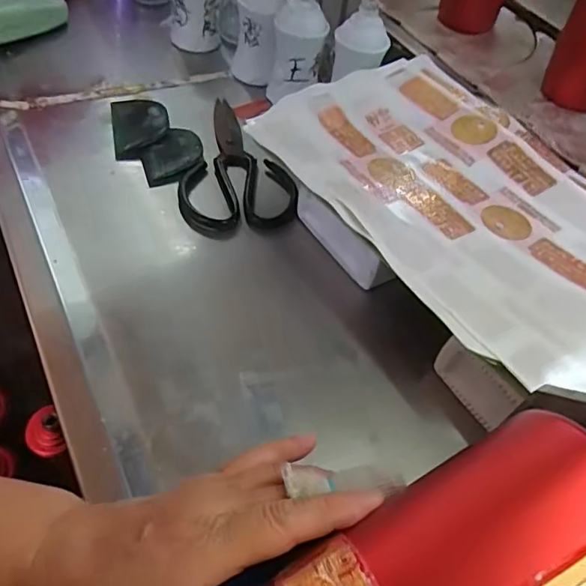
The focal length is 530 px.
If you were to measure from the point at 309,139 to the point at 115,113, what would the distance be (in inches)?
7.95

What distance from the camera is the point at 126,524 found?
23.8 cm

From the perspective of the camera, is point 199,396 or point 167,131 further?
point 167,131

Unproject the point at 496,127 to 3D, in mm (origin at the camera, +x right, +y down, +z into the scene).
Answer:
(185, -150, 487)

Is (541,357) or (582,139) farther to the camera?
(582,139)

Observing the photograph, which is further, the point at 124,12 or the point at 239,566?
the point at 124,12

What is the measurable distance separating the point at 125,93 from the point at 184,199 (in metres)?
0.18

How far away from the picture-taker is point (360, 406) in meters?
0.39

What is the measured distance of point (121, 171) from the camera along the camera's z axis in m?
0.50

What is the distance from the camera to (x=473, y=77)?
615 millimetres

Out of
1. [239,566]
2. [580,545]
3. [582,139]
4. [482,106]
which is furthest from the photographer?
[582,139]

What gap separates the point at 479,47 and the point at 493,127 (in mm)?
246

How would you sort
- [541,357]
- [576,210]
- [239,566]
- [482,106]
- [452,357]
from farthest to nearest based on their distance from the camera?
[482,106], [576,210], [452,357], [541,357], [239,566]

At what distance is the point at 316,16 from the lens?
522 millimetres

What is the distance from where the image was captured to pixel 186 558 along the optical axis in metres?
0.22

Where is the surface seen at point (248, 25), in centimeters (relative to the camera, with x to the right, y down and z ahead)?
(-4.6, -27.8, 55.4)

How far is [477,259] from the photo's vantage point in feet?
1.30

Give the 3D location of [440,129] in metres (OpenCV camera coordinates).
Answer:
(0.137, -0.152, 0.496)

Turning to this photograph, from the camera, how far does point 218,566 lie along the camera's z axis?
21.7cm

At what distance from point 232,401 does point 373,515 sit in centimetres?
15.3

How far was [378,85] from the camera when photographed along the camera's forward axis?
51.7cm

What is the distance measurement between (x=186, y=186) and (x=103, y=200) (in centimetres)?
7.7

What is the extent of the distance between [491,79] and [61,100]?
481 millimetres
